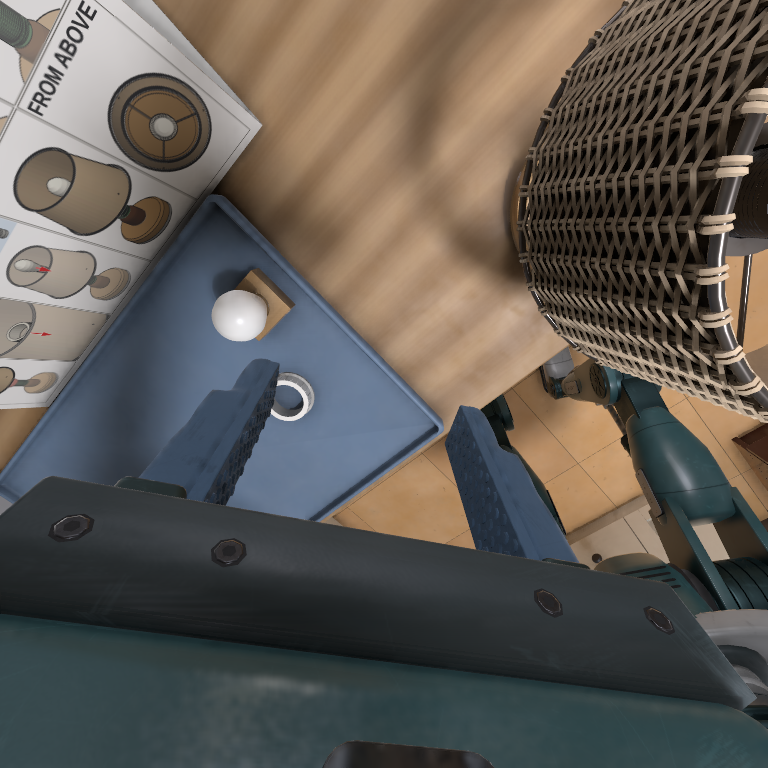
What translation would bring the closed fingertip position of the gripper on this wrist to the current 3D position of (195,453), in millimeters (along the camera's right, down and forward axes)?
(-37, 7, -65)

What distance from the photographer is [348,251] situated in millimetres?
374

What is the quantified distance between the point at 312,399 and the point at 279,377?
44 mm

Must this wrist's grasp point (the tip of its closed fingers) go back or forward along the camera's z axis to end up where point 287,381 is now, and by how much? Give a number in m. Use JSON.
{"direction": "forward", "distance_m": 0.256}

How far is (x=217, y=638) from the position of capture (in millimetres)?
46

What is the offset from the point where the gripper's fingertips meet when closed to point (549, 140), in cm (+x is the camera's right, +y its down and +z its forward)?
(8.8, -12.8, 3.4)

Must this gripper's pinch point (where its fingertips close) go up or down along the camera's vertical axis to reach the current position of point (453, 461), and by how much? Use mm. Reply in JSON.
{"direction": "down", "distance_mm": 21}

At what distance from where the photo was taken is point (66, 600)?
44mm

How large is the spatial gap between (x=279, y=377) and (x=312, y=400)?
0.045m

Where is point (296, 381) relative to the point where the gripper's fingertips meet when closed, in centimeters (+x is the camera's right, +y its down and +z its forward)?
(-8.9, -1.1, 26.1)

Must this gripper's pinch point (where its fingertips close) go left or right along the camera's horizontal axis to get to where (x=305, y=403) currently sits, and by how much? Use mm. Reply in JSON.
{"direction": "left", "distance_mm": 80}

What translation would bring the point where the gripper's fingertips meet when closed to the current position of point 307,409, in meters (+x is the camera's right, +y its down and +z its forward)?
(-0.078, 0.020, 0.271)

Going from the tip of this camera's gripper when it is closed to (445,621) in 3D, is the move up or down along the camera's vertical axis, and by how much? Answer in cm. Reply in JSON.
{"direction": "down", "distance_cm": 2.5}

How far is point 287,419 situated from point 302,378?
0.050m

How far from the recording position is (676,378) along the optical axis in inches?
6.24

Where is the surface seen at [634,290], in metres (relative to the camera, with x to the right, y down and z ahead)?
(0.094, -0.035, 0.142)

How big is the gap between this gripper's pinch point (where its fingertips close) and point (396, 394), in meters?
0.273

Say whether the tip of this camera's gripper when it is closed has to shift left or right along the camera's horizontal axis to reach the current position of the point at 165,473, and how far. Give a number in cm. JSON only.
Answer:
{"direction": "left", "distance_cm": 3.9}

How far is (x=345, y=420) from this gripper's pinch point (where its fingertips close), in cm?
29.5

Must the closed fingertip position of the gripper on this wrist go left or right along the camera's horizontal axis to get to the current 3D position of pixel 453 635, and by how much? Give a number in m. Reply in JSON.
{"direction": "right", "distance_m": 0.016}
